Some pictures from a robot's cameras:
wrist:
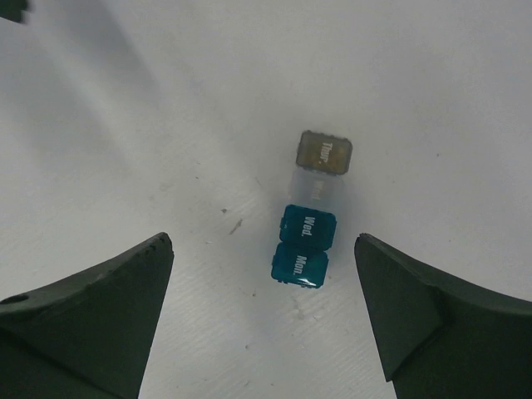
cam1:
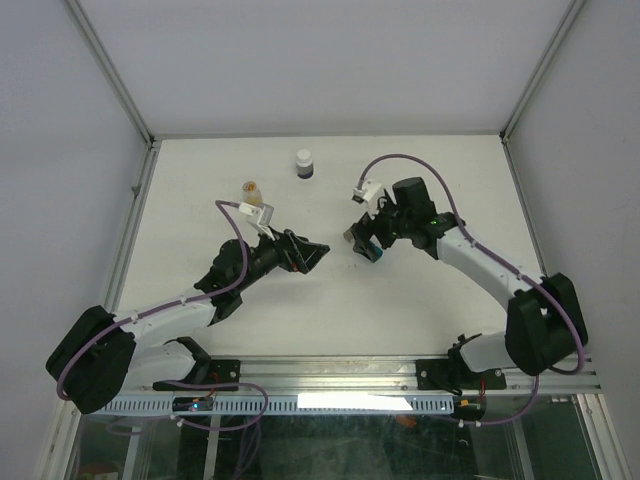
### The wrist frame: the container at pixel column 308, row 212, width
About 4.1cm.

